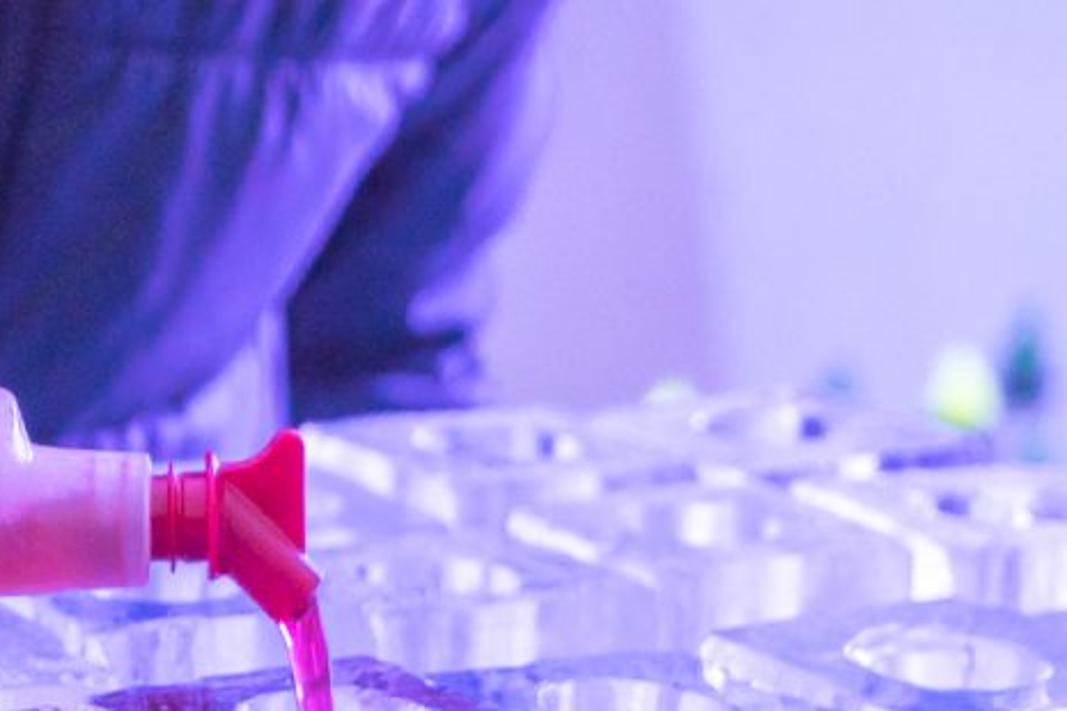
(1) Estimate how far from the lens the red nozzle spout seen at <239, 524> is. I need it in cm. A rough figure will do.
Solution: 80 centimeters
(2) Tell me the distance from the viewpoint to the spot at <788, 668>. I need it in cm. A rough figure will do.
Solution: 87 centimeters
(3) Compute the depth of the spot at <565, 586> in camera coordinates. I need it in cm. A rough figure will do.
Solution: 96 centimeters
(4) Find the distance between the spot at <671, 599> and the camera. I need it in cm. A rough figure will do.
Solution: 98 centimeters
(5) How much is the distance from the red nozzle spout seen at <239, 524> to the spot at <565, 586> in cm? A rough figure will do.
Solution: 17 centimeters
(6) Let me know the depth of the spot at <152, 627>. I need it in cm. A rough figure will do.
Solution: 92 centimeters
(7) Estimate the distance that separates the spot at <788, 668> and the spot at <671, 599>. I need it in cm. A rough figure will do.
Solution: 12 centimeters
